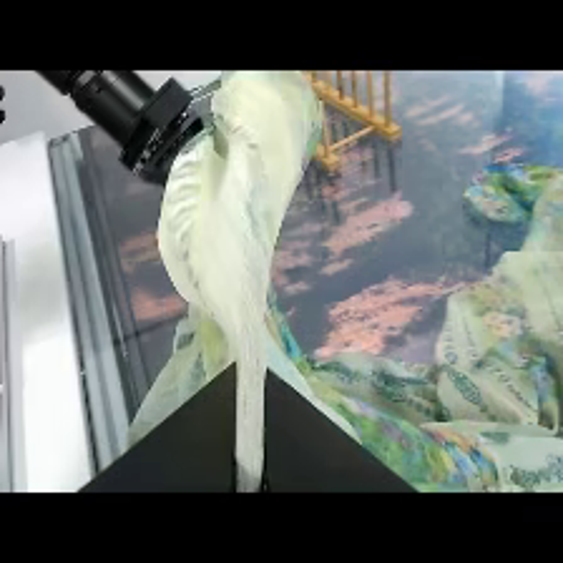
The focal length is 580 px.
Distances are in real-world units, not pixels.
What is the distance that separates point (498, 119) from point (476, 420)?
51.3cm

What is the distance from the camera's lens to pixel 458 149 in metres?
0.782

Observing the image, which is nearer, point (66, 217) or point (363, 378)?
point (363, 378)

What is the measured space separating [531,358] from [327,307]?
0.213 meters

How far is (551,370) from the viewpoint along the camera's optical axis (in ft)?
1.698

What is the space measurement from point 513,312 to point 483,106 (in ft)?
1.314

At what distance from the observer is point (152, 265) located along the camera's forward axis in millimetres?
770

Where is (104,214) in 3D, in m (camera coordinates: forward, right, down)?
(0.876, -0.213, -0.148)

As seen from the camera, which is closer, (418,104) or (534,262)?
(534,262)

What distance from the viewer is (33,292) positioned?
0.777 metres

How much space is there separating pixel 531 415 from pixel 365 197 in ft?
1.229

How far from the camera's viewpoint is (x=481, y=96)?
858 millimetres

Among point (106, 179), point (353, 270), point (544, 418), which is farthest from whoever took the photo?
point (106, 179)

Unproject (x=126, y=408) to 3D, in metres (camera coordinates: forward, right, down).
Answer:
(0.612, -0.125, 0.103)

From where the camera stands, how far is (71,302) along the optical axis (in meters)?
0.752

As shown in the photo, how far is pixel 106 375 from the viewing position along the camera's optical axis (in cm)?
65.1

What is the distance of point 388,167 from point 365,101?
0.563 ft

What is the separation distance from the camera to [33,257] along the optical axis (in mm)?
833

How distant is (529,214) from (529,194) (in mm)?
30

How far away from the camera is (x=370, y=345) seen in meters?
0.602

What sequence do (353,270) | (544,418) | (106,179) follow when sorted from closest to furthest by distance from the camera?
(544,418) → (353,270) → (106,179)

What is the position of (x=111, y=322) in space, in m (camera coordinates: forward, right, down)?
(0.708, -0.163, 0.013)

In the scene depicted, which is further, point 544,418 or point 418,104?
point 418,104
